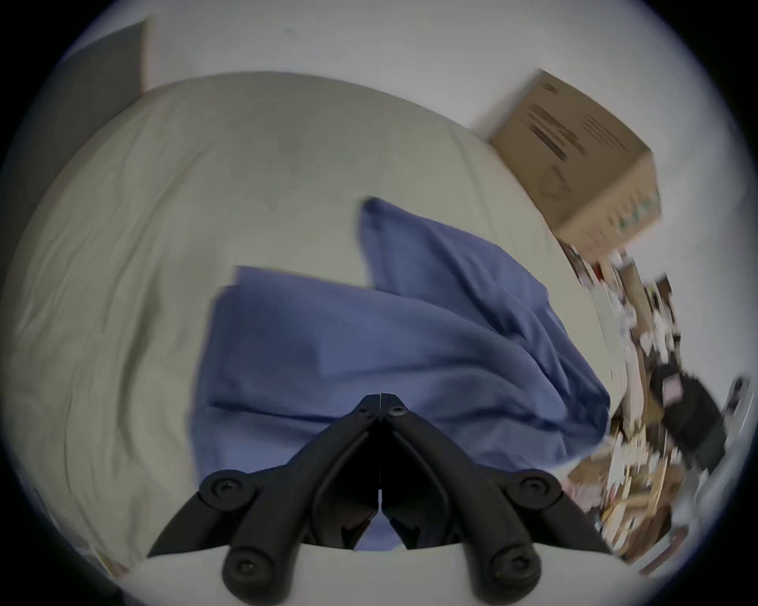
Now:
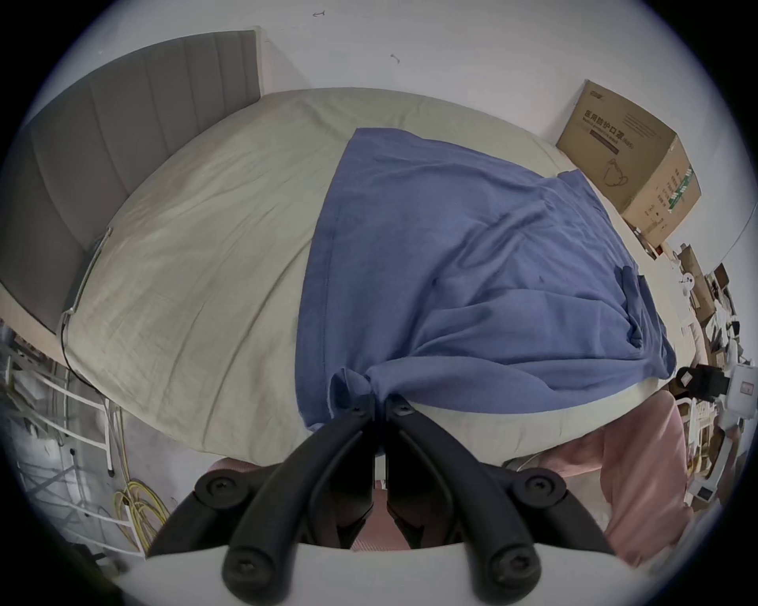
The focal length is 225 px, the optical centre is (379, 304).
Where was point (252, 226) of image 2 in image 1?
out of view
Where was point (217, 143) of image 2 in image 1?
out of view
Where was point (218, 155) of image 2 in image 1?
out of view
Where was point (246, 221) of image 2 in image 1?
out of view
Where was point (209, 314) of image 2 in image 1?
out of view
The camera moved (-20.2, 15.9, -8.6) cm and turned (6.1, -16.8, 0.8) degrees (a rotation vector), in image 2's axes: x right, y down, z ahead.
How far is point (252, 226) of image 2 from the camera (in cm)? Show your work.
Same point in image 1: out of view, so can't triangulate
Estimated depth ≈ 19.6 cm
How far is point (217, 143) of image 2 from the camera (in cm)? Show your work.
Same point in image 1: out of view, so can't triangulate
Estimated depth ≈ 31.7 cm
